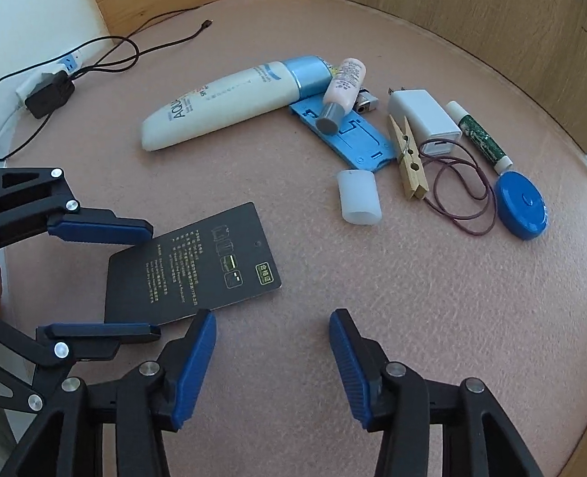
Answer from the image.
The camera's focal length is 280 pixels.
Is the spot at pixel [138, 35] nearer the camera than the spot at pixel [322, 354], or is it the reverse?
spot at pixel [322, 354]
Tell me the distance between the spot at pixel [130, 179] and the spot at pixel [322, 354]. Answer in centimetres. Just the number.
16.8
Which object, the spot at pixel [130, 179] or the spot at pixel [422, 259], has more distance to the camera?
spot at pixel [130, 179]
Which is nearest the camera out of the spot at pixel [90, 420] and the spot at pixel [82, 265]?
spot at pixel [90, 420]
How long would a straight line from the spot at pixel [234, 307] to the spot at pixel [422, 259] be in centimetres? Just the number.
10.1
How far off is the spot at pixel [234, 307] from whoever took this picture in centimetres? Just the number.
12.9
